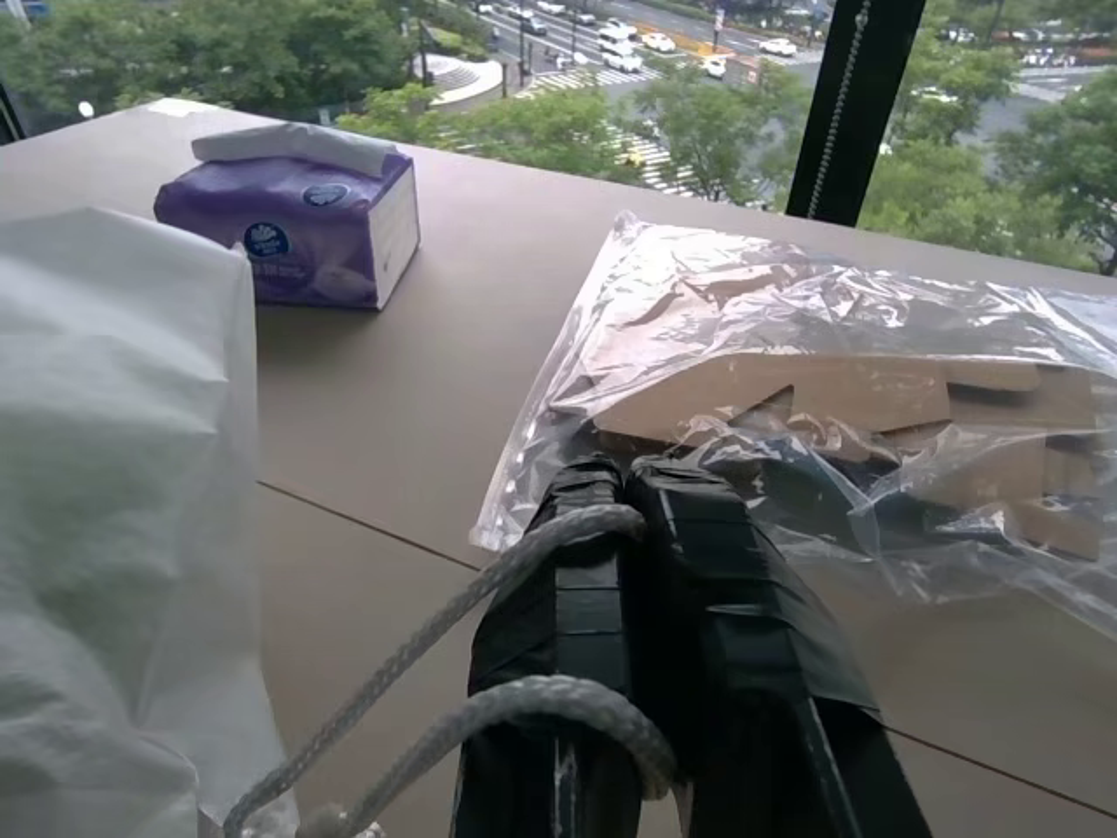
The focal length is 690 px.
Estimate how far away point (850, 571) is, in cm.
23.8
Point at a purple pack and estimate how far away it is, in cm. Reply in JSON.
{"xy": [320, 205], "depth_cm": 34.9}
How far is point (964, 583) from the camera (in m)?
0.233
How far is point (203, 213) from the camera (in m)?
0.354
